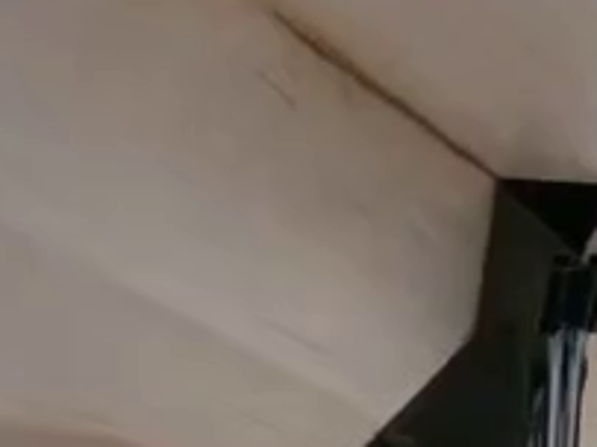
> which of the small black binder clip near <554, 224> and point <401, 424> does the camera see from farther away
From the camera's viewpoint, the farther of the small black binder clip near <554, 224> and point <401, 424> is the small black binder clip near <554, 224>.
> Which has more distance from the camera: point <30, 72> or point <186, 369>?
Ranking point <186, 369> and point <30, 72> by depth, the farther comes out as point <186, 369>.
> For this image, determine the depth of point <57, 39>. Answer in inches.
From the lens, point <57, 39> is about 4.3 inches away.
